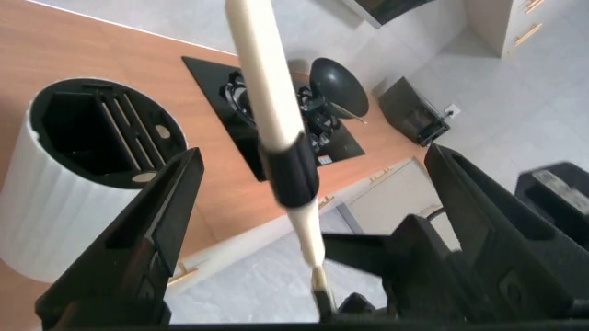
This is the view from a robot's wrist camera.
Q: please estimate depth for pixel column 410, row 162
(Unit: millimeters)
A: 1602 millimeters
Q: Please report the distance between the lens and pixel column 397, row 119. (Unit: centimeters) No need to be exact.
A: 166 centimeters
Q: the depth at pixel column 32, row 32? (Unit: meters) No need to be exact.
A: 0.52 meters
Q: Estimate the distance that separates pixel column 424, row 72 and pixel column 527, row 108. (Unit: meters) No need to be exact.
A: 0.59 meters
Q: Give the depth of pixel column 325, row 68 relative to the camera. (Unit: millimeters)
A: 1200 millimeters
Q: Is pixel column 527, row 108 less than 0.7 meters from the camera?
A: no
